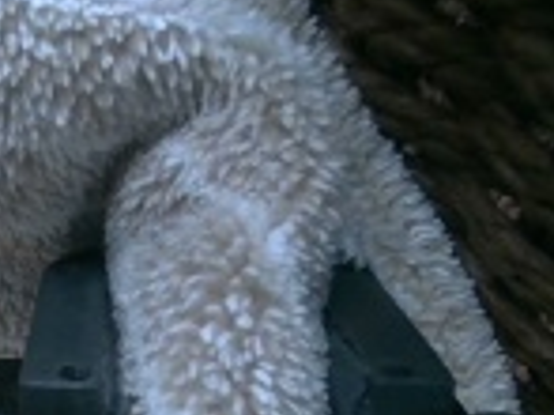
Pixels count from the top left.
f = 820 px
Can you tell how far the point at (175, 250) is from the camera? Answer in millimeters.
85 millimeters, roughly.

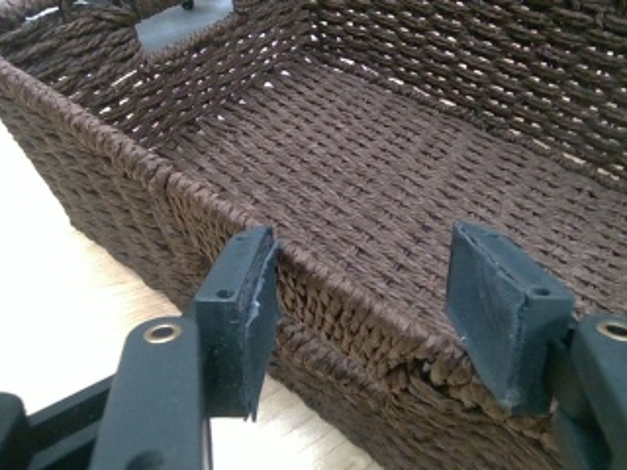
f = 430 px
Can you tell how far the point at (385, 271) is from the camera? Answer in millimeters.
241 millimeters, roughly.

